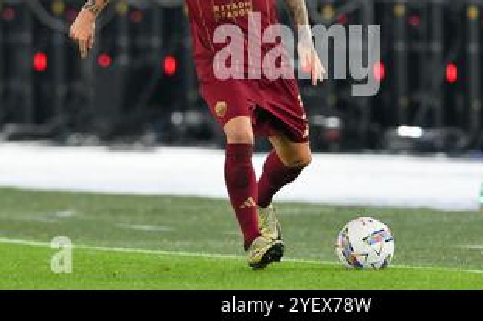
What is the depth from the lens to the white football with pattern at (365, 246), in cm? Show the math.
Edges: (335, 244), (395, 244)
Real span parallel to the image plane ≈ 30.8 cm
Span in the image = 395 − 335 = 60 px
Focal length ≈ 2790 px
Distance = focal length × real span / span in the image = 2790 × 30.8 / 60 = 1432.2 cm
